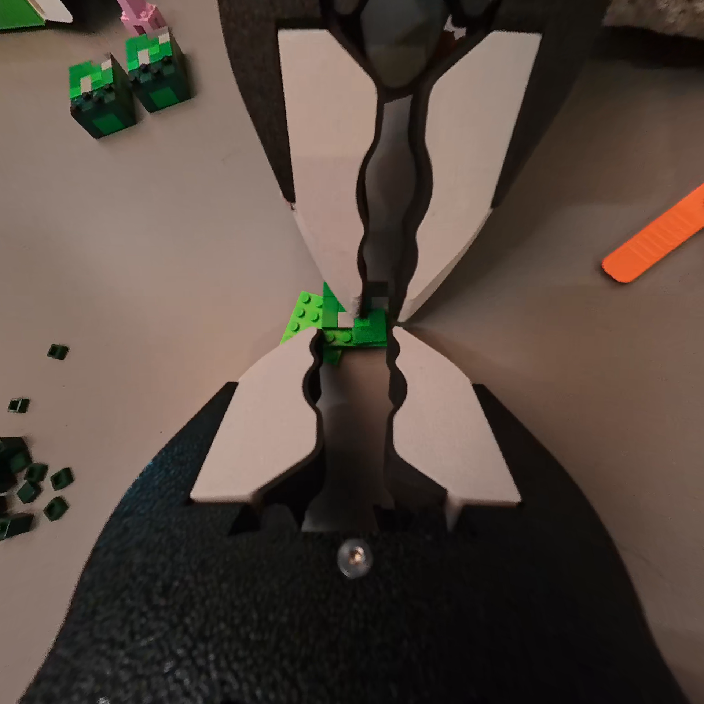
what depth is the lime plate at 304,316 at
Measure in millimeters. Answer in JSON.
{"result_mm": 154}
Is the spot at 548,399 or is the spot at 368,638 the farther one from the camera? Answer in JSON.
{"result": "spot at 548,399"}
Is the distance from the camera to the spot at 521,501 greater than the distance to the small green lego assembly at 337,337? Answer in JSON.
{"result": false}
Tell me how far into the scene the spot at 448,597 sits, measured from the camera. Measure in millimeters. Answer in JSON.
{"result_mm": 45}
